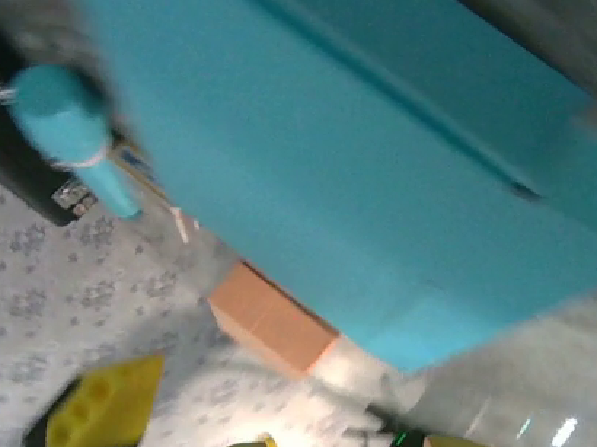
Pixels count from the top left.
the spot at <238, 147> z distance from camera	18.2 centimeters
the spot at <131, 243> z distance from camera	83.1 centimeters
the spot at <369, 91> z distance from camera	11.1 centimeters
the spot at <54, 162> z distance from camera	48.7 centimeters
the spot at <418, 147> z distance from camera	11.5 centimeters
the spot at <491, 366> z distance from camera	28.4 centimeters
